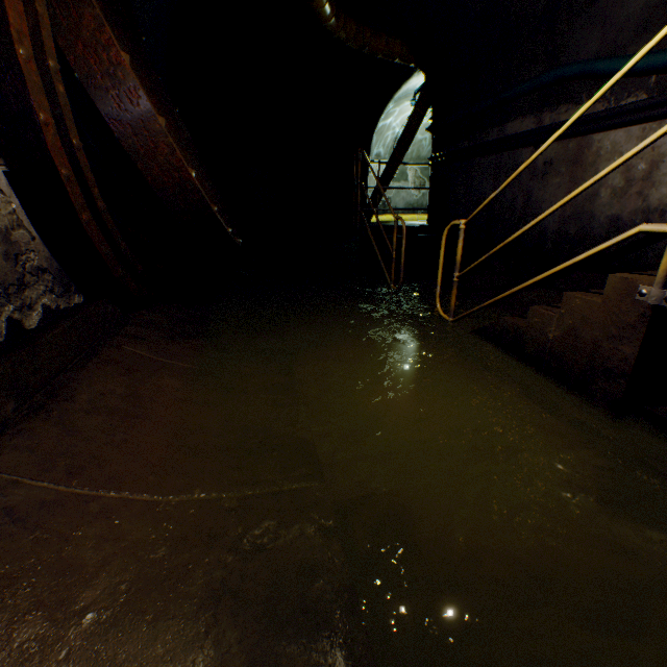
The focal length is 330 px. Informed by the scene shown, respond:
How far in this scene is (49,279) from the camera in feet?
6.70

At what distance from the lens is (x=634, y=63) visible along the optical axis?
1.67 metres

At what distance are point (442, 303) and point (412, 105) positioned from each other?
11.6 m

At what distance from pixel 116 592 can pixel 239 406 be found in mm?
1152

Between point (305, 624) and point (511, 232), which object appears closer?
point (305, 624)

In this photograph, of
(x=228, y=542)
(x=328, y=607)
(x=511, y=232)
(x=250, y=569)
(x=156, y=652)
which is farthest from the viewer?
(x=511, y=232)

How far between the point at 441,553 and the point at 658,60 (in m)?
3.85

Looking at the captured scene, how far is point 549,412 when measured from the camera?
2.30 metres

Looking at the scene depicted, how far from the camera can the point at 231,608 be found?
3.55 ft

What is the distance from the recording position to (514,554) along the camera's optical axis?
139cm

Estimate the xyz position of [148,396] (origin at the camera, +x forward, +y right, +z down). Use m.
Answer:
(2.02, -1.12, 0.38)

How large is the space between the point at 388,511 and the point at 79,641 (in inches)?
46.3

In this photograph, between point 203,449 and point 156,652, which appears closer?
point 156,652

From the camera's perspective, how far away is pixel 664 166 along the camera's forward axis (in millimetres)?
2744

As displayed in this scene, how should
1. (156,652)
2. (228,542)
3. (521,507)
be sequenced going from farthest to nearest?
(521,507) > (228,542) > (156,652)

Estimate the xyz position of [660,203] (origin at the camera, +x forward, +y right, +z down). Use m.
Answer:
(2.80, 2.74, -1.09)

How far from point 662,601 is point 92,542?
2.07 metres

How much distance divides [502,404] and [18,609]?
8.56 ft

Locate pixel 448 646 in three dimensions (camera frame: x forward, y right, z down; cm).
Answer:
(111, 38, 104)

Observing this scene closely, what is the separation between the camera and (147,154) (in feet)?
6.79

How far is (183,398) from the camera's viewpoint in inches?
83.8

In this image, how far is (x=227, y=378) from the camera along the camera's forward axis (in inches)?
97.5

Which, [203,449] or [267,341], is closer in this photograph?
[203,449]
